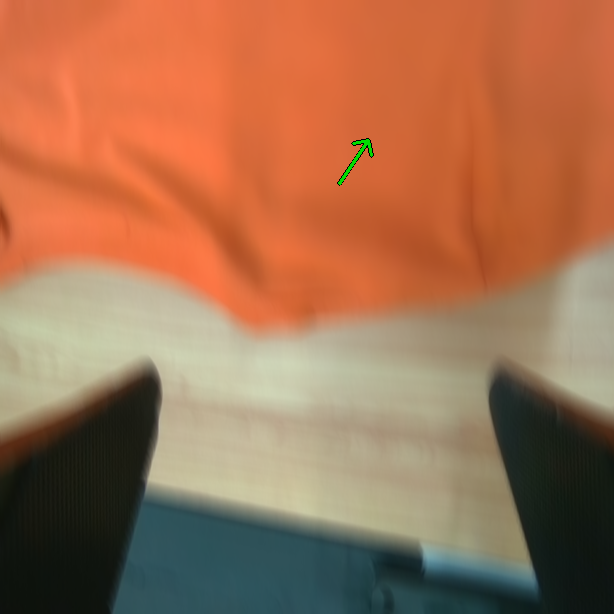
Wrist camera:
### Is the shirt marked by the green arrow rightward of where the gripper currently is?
yes

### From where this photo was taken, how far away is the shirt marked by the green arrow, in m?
0.245 metres

